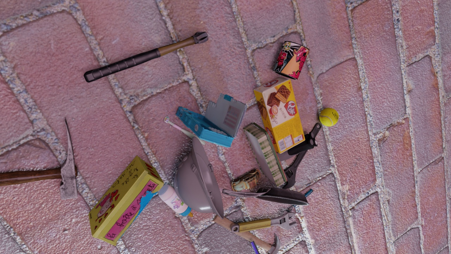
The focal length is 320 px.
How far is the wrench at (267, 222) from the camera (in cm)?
117.1
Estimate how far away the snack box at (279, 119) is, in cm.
106.8
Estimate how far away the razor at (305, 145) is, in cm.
113.8
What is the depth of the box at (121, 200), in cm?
90.3
